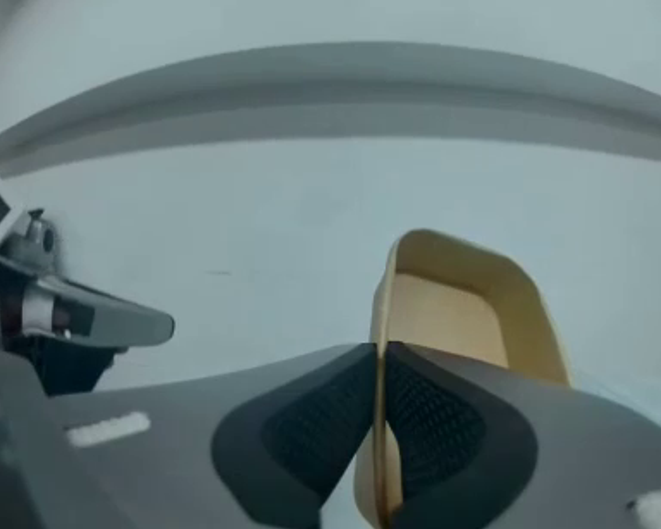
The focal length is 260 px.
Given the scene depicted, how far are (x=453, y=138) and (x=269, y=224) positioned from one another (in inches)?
20.60

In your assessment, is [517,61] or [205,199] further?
[205,199]

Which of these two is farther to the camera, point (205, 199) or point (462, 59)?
point (205, 199)

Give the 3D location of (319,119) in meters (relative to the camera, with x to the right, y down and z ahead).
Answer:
(-0.041, -0.375, 0.622)

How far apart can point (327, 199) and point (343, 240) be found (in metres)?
0.109

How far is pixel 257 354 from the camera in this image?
0.678 meters

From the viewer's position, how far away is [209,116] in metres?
0.675

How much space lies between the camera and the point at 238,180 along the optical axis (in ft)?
2.185

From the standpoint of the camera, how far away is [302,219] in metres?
0.640

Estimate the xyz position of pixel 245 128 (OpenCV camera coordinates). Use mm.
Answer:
(-247, -363, 658)

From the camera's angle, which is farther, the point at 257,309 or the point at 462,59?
the point at 257,309

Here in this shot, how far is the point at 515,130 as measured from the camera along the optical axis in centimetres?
52.7

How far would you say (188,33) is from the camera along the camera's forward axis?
19.38 inches

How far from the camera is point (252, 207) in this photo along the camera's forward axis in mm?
662

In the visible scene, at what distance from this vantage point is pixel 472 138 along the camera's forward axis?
554mm

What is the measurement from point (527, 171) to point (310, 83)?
64.1cm

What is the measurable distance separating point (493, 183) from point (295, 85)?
1.966 feet
